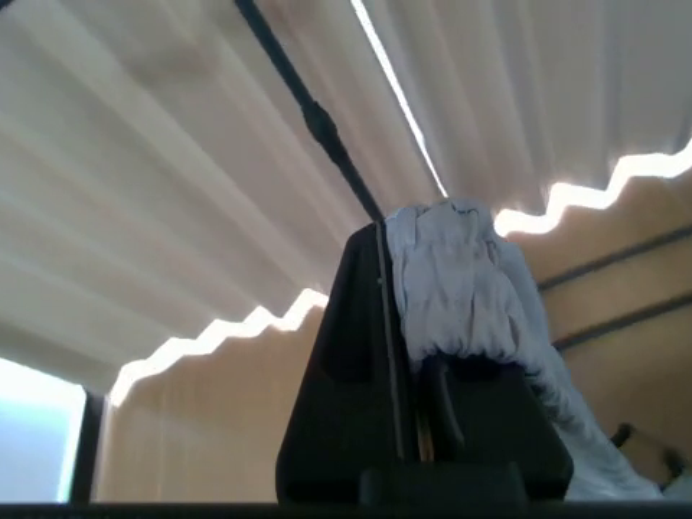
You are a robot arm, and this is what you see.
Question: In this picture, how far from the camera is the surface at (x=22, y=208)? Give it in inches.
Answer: 41.3 inches or so.

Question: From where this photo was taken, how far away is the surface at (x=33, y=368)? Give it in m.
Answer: Estimated at 1.543 meters.

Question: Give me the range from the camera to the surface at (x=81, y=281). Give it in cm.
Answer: Its depth is about 129.5 centimeters.

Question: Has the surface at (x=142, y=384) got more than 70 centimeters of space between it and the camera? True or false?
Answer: True.

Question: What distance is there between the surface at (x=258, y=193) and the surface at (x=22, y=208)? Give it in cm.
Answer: About 50.7 centimeters, straight-line.

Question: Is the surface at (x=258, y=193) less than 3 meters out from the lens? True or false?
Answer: True.

